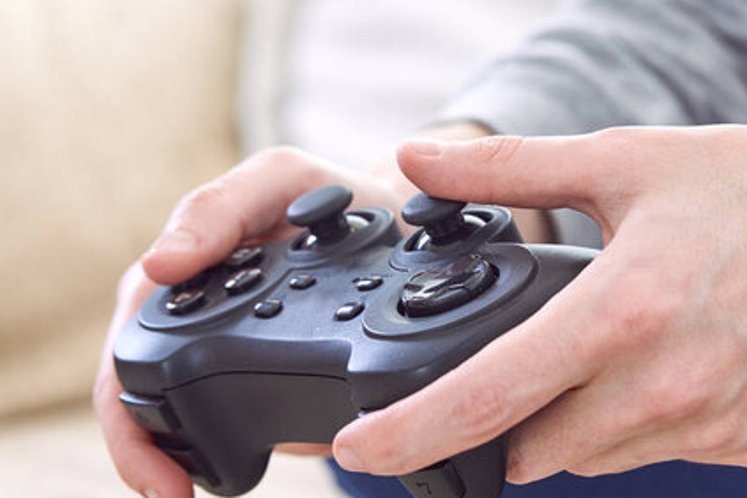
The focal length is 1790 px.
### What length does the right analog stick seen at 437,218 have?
about 2cm

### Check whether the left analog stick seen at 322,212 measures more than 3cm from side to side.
no

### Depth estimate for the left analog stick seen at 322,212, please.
about 51cm

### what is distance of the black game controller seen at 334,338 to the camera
about 47cm

